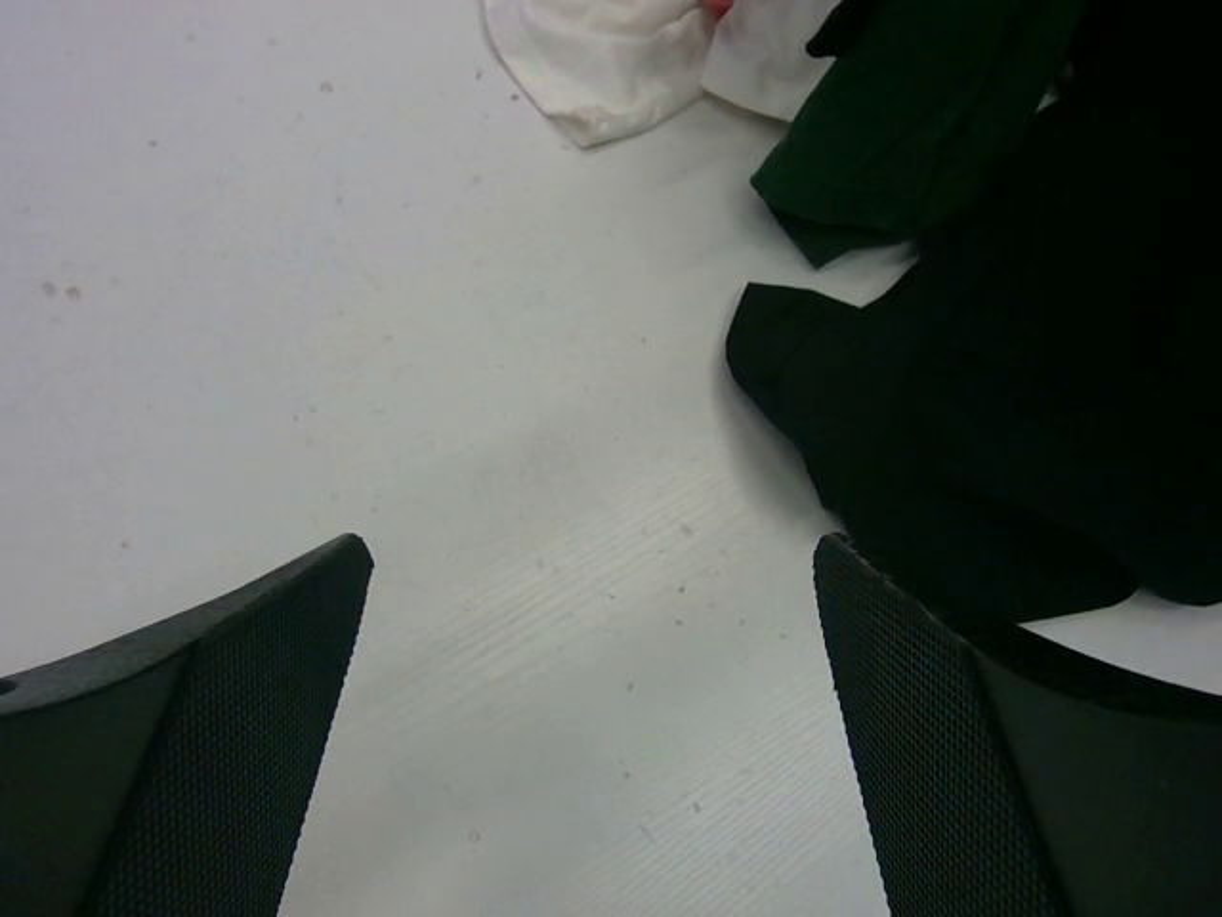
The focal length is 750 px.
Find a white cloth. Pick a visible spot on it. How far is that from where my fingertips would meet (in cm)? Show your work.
Where the fingertips would meet: at (581, 587), depth ≈ 14.8 cm
White cloth: at (608, 67), depth ≈ 45.7 cm
Ahead = object depth - fingertip depth = 45.7 - 14.8 = 30.9 cm
Right of the fingertips ≈ -0.1 cm
Down from the fingertips ≈ -26.9 cm
Total distance = √(ahead² + right² + down²) = √(30.9² + (-0.1)² + (-26.9)²) = 41.0 cm
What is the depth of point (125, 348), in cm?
34.7
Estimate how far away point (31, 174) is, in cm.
37.6
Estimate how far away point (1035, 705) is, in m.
0.07
